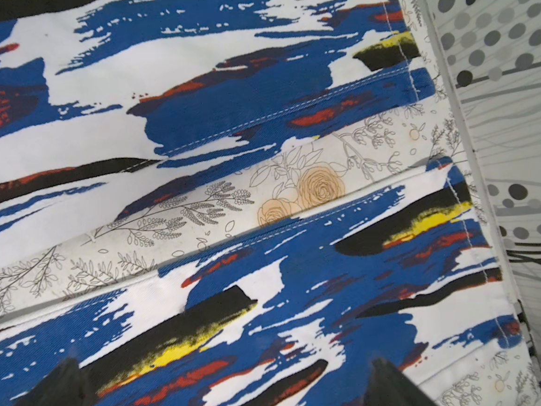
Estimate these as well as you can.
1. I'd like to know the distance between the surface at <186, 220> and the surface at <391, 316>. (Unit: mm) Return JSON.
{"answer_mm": 170}
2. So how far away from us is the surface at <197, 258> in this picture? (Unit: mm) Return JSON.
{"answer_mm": 206}
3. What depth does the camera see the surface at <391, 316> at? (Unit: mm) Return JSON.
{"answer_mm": 257}
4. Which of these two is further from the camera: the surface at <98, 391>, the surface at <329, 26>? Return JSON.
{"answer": "surface at <329, 26>"}
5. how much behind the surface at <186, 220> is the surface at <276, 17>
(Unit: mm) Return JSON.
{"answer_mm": 33}
